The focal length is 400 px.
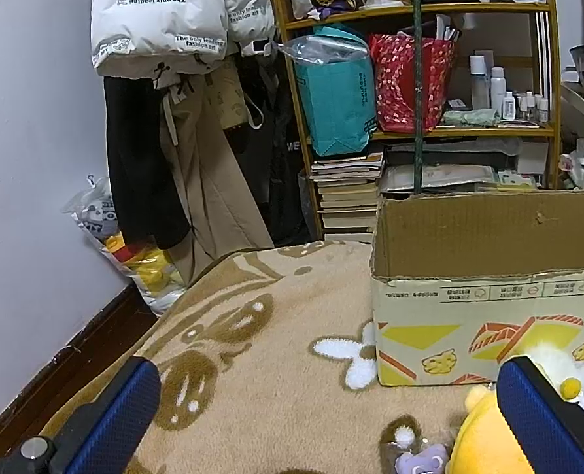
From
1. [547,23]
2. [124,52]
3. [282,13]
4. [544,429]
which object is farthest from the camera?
[282,13]

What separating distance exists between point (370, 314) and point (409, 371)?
0.360 ft

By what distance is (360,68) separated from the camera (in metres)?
0.905

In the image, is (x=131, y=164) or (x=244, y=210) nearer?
(x=131, y=164)

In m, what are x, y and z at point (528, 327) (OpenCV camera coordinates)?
(0.173, 0.067, 0.257)

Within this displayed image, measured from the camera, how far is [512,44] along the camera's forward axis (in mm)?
977

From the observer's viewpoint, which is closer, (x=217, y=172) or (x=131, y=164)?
(x=131, y=164)

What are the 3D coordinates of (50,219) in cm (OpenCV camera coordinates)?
(-68.1, -5.1, 98.7)

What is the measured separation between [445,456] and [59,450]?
26.2cm

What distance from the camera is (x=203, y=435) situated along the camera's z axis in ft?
1.023

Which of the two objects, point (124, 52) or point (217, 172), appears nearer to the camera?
point (124, 52)

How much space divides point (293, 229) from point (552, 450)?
1.188 meters

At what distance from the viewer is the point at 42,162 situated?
95.0 centimetres

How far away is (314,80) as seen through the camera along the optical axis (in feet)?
3.032

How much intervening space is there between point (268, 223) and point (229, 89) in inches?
16.58

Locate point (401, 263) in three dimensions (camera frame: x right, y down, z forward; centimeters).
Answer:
(11.4, 2.8, 41.1)

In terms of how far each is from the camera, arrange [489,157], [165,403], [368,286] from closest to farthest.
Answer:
[165,403] < [368,286] < [489,157]

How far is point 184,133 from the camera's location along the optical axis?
0.993m

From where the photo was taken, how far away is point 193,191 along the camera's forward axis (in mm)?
1085

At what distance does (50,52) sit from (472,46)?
4.095 feet

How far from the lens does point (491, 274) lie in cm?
39.0

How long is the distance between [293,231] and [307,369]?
907mm

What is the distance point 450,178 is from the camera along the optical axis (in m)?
1.017
